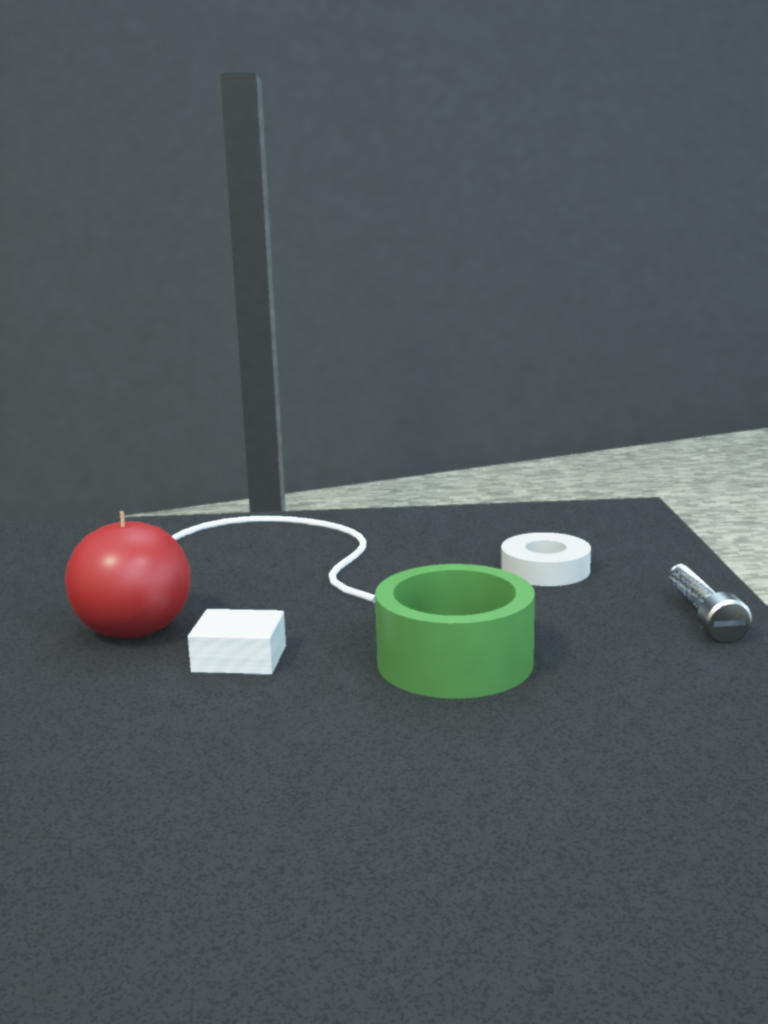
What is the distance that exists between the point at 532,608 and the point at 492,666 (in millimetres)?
46

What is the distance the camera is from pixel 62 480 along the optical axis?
3324 millimetres

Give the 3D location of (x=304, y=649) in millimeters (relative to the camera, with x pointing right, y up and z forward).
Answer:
(-52, -90, 702)

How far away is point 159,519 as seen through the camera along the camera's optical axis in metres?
0.980

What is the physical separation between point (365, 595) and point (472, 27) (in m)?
3.117

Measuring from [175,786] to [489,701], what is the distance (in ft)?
0.617

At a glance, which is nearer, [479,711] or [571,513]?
[479,711]

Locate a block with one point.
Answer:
(237,641)

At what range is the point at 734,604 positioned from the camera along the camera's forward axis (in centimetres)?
68.3

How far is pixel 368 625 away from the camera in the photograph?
0.736m

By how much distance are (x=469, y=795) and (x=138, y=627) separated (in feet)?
0.895

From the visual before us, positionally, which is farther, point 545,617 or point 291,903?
point 545,617

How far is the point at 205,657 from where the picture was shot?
66.8 cm

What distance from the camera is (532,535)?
850 mm

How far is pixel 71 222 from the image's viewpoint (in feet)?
10.278

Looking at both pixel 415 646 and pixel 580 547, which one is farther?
pixel 580 547

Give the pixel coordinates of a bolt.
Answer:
(713, 607)

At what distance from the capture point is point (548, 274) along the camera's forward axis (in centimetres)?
377.2

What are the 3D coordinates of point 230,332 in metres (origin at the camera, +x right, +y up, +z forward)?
(-0.487, 0.569, 3.399)
